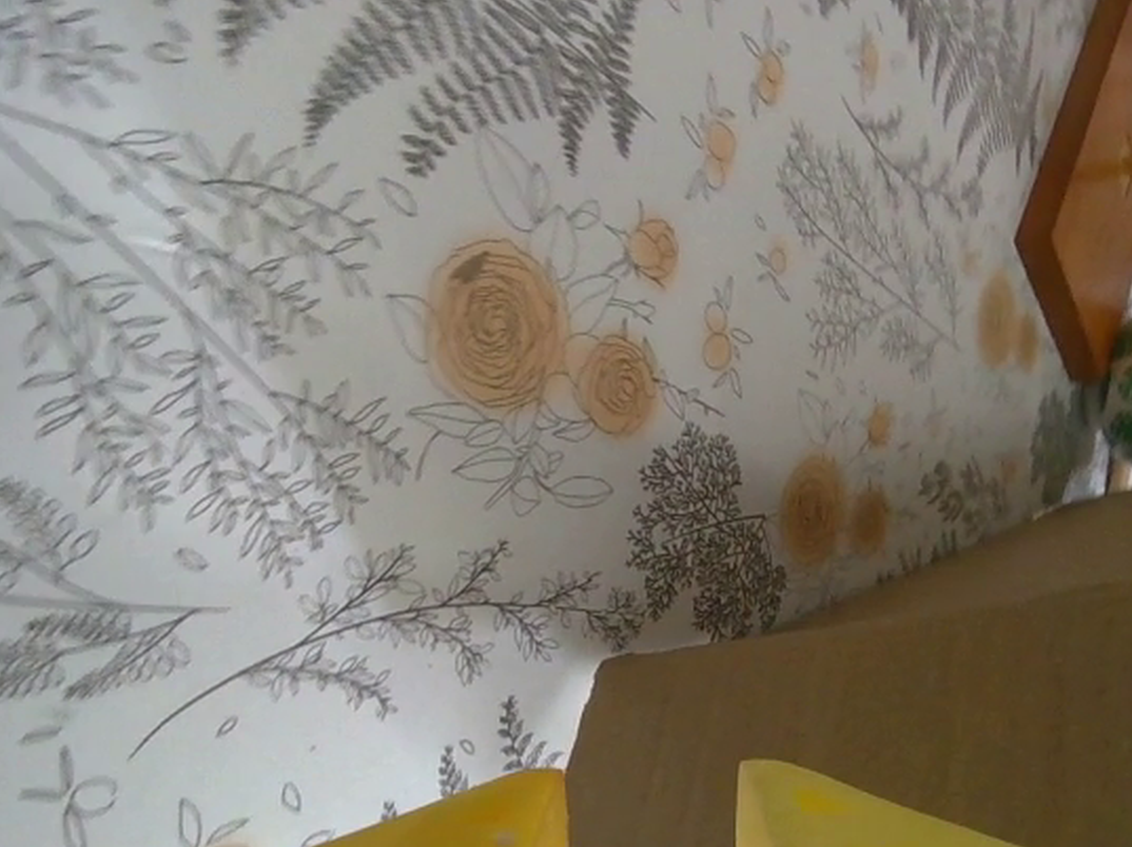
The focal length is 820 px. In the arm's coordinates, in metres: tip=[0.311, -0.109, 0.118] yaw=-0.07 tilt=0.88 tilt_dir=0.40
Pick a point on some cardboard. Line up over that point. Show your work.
Cardboard: at (1076, 692)
Spot straight below the gripper: (279, 649)
Offset right in the picture: about 0.073 m
Offset up in the picture: about -0.001 m
Picture right, in the arm's axes = (cos(yaw), sin(yaw)) = (cos(-0.07), sin(-0.07)) = (0.998, -0.070)
Picture up, in the arm's axes = (-sin(yaw), cos(yaw)) = (0.070, 0.998)
Move = offset right * picture right + offset up * picture up = 0.073 * (0.998, -0.070) + (-0.001) * (0.070, 0.998) = (0.073, -0.006) m
Goal = tip + move = (0.311, -0.109) + (0.073, -0.006) = (0.384, -0.115) m
Distance to move = sqrt(0.073^2 + (-0.006)^2) = 0.073 m
Lined up before the move (within 0.02 m)? 0.073 >= 0.02, so no
